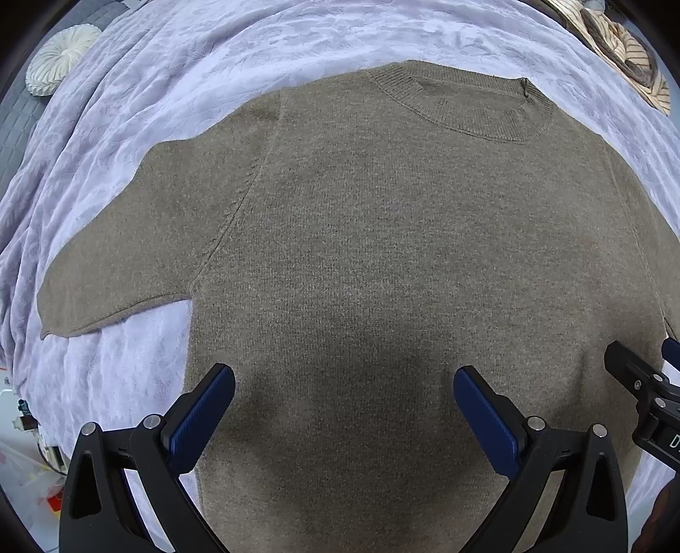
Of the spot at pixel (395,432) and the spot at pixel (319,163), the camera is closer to the spot at pixel (395,432).
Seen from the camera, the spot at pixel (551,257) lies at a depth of 17.5 centimetres.
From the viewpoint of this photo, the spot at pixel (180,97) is 27.9 centimetres away.
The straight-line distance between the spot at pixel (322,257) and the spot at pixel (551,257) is 20.2 centimetres.
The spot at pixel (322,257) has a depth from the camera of 20.2 centimetres.
